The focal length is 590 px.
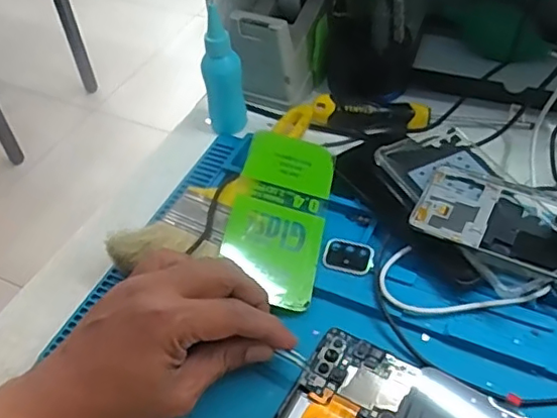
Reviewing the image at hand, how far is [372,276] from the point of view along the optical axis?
426 mm

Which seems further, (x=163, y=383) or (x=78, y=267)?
(x=78, y=267)

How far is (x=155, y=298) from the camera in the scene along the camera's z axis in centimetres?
33.4

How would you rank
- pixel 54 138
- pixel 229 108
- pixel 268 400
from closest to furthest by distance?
pixel 268 400 → pixel 229 108 → pixel 54 138

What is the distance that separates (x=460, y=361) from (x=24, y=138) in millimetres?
1667

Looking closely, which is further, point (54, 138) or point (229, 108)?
point (54, 138)

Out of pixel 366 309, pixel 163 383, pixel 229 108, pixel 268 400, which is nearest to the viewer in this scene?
pixel 163 383

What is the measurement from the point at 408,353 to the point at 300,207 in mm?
138

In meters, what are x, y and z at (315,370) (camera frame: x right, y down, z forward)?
(0.024, 0.104, 0.383)

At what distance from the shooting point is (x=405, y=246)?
437mm

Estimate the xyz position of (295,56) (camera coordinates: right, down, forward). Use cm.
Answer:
(1.5, -14.2, 55.1)

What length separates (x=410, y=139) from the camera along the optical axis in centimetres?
49.5

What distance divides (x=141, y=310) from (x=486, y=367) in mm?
222

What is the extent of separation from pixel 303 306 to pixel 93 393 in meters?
0.157

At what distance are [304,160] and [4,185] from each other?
1342 mm

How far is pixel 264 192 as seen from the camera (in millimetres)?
464

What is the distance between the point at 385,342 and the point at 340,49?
31.2 cm

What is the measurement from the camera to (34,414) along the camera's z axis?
1.053 ft

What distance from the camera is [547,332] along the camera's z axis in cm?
38.9

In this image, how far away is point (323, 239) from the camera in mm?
448

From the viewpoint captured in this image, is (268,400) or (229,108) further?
(229,108)

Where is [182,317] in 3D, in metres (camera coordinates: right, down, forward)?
(-0.054, 0.060, 0.330)

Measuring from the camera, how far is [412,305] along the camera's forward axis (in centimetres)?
41.1
